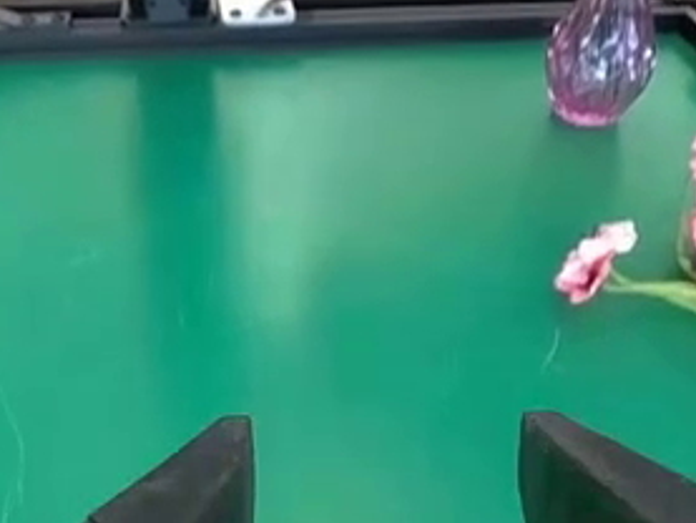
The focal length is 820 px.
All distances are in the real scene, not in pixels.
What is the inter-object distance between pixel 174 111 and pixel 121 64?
0.254 feet

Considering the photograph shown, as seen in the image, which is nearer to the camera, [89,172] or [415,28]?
[89,172]

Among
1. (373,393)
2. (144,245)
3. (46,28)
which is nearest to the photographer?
(373,393)

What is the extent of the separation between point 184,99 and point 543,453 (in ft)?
1.481

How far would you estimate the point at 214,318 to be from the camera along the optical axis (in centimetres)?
35.7

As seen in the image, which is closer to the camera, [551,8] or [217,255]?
[217,255]

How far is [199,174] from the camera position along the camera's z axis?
0.446 m

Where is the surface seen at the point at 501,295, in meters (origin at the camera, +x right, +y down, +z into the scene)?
(0.069, 0.016, 0.378)

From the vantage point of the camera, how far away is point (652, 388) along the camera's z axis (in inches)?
13.23

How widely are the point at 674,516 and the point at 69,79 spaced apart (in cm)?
52.0

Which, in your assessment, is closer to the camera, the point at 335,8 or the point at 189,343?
the point at 189,343

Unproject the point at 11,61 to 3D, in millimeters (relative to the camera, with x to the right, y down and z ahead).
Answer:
(-228, -135, 545)

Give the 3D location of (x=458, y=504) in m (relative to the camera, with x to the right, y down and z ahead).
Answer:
(0.039, 0.086, 0.288)

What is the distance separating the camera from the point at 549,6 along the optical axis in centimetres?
60.8

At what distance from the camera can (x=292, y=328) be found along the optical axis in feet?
1.160

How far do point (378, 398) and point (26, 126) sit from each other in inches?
11.40

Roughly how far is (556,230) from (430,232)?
6.4cm

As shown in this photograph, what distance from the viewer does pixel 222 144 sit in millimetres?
470

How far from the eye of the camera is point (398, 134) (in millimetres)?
488

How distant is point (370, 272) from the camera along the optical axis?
386 millimetres

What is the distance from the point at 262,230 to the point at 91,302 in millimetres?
94

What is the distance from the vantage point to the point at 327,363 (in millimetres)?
338

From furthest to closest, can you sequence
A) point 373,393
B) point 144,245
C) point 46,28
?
point 46,28 > point 144,245 > point 373,393
